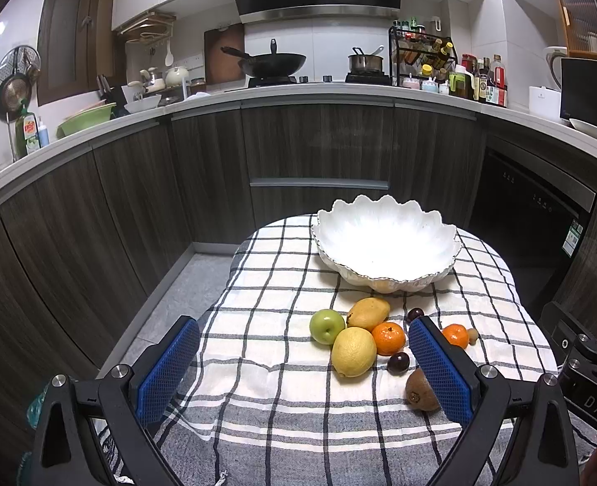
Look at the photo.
1. What's the difference between how far pixel [175, 264] is and how far pixel [423, 247] is from the camera (m)?
About 0.678 m.
2. What's the difference between how far pixel [199, 265] is and how far pixel [368, 230] is from the camera (m)?
About 0.734 m.
3. What's the z-distance of pixel [443, 54] from the camera (m)?
Somewhere near 0.884 m.
